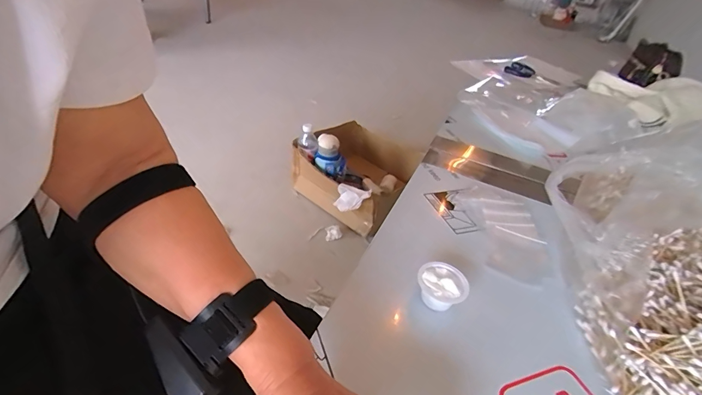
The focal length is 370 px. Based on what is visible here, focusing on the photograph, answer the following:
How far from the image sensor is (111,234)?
0.255 m

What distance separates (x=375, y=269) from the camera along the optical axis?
48.5 cm

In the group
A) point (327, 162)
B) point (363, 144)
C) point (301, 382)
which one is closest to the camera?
point (301, 382)

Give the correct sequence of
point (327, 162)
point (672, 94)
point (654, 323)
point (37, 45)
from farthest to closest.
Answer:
1. point (327, 162)
2. point (672, 94)
3. point (654, 323)
4. point (37, 45)

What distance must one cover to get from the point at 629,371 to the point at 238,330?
365mm

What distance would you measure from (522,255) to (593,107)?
49.1 cm

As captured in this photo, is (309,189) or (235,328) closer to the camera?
(235,328)

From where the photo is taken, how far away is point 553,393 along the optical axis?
0.340 meters

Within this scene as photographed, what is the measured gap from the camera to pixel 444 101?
1767 millimetres

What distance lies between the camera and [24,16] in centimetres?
14.8

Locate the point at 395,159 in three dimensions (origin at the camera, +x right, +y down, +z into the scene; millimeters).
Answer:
(164, -140, 1337)

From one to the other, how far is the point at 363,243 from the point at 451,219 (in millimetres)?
614

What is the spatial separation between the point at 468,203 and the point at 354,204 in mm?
548

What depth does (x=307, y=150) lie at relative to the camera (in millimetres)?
1202

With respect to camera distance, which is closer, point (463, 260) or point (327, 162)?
point (463, 260)

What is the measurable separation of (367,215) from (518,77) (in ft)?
2.149

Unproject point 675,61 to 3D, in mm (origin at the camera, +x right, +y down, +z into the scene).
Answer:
(786, -328, 890)

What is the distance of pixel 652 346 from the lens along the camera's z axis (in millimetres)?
361

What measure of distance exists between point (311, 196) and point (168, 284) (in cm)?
96.5

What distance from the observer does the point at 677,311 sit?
0.381 metres

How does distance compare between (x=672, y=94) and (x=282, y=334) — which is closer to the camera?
(x=282, y=334)

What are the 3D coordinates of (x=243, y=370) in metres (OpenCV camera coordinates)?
(-0.076, 0.121, 0.258)

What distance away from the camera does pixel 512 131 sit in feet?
2.594
